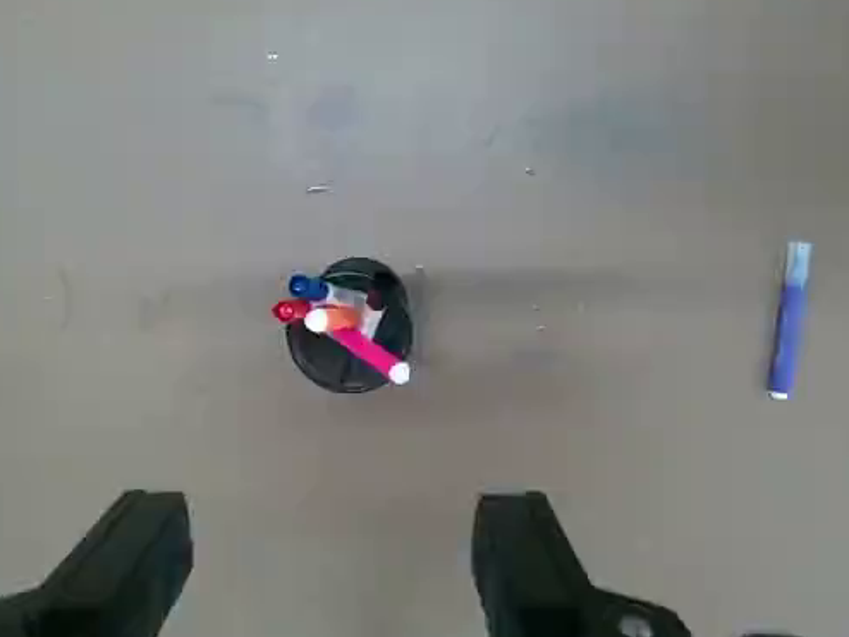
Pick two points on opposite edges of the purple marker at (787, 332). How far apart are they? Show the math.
True span ≈ 13.3 cm
Edge pixels: (778, 399), (801, 243)
Span in the image = √((801 - 778)² + (399 - 243)²) = 158 px
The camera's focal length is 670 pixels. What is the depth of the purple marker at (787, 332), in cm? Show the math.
Distance = focal length × true span / span in the image = 670 × 13.3 / 158 = 56.4 cm
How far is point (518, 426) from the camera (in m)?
0.58
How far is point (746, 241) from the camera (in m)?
0.54
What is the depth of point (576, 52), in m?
0.52
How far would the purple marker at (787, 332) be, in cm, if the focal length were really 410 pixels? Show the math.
Distance = focal length × true span / span in the image = 410 × 13.3 / 158 = 34.5 cm
